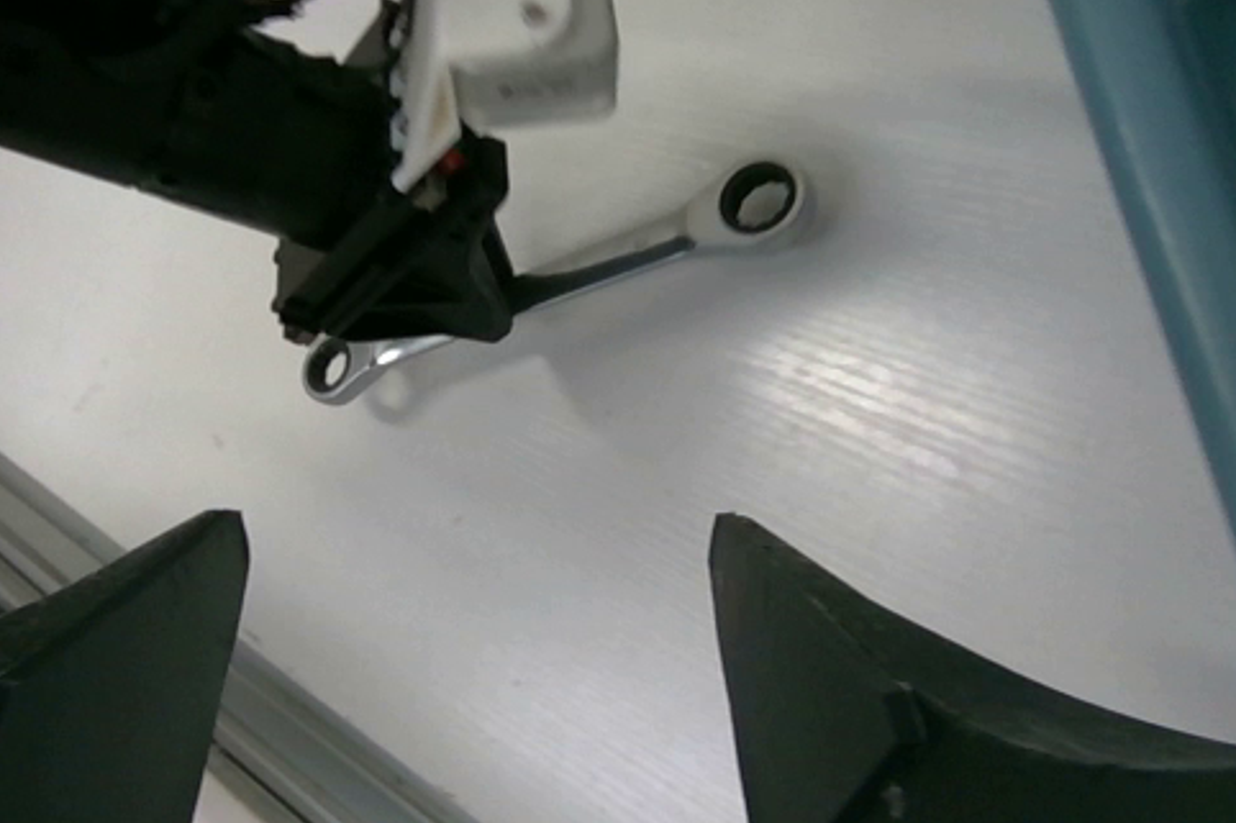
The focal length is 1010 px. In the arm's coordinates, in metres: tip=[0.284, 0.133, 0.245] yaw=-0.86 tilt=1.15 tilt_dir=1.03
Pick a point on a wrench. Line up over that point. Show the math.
Wrench: at (755, 208)
Going straight down, the gripper lands at: (888, 565)
Offset right in the picture ≈ -0.036 m
Offset up in the picture ≈ 0.128 m
Picture right, in the arm's axes = (cos(yaw), sin(yaw)) = (cos(-0.86), sin(-0.86)) = (0.652, -0.758)
Picture up, in the arm's axes = (-sin(yaw), cos(yaw)) = (0.758, 0.652)
Move = offset right × picture right + offset up × picture up = -0.036 × (0.652, -0.758) + 0.128 × (0.758, 0.652) = (0.074, 0.111) m
Target = tip + move = (0.284, 0.133) + (0.074, 0.111) = (0.358, 0.244) m
Length of the move = √(0.074² + 0.111²) = 0.133 m
Lined up before the move (within 0.02 m)? 0.133 ≥ 0.02, so no
